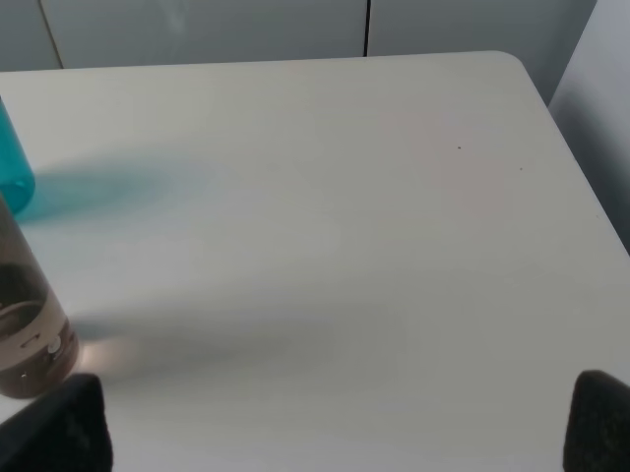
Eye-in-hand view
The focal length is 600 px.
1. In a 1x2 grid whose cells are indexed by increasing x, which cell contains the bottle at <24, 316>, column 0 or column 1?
column 0
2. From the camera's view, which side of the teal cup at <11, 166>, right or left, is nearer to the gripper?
right
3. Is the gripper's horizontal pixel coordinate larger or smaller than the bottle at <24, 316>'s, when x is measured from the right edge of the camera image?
smaller
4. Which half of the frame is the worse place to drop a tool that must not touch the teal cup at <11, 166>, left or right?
left
